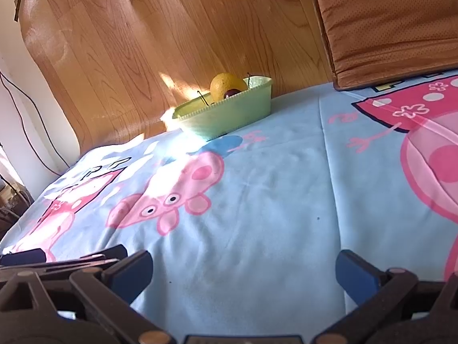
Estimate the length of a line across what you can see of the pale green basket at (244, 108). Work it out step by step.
True span ~ 15.1 cm
Opposite edges: (181, 127), (271, 92)
Span in the image = sqrt((271 - 181)**2 + (127 - 92)**2) = 97 px
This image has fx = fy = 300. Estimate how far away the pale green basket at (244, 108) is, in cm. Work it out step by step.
Depth = focal length * true span / span in the image = 300 * 15.1 / 97 = 46.7 cm
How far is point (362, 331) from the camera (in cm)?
5.8
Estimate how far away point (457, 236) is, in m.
0.15
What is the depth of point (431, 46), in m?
0.46
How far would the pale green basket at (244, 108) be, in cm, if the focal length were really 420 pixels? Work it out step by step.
Depth = focal length * true span / span in the image = 420 * 15.1 / 97 = 65.4 cm
